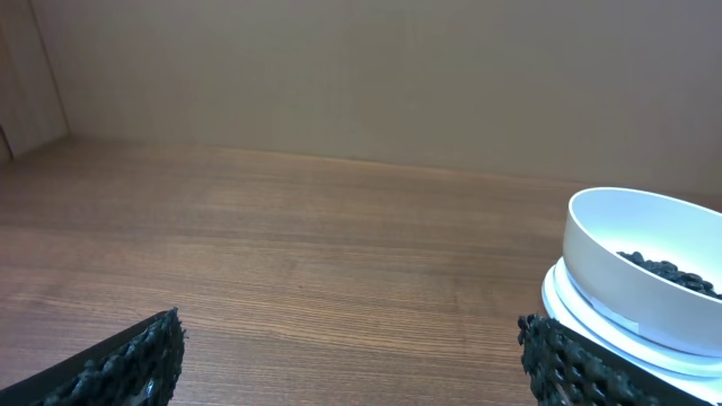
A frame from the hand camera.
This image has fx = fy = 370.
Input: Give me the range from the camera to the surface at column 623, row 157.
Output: Roughly 24 in.
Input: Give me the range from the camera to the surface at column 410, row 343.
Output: Roughly 12 in.
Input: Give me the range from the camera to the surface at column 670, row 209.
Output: Roughly 14 in.
